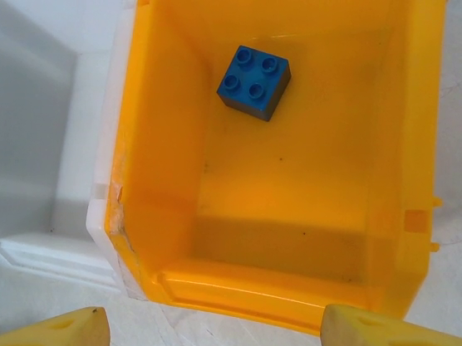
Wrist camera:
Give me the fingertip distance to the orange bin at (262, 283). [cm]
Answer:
My estimate: 6.2cm.
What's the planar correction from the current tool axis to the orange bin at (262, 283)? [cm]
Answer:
Move 2.3cm right and 2.9cm down.
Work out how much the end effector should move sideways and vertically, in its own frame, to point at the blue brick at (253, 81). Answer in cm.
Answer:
Shift 2.3cm right and 5.1cm up.
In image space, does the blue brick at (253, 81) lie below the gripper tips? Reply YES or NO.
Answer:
NO.
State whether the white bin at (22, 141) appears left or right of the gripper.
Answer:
left
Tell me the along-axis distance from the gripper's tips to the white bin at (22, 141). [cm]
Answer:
14.7cm or so.
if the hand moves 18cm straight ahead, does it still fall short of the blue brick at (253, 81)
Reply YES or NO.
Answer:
NO
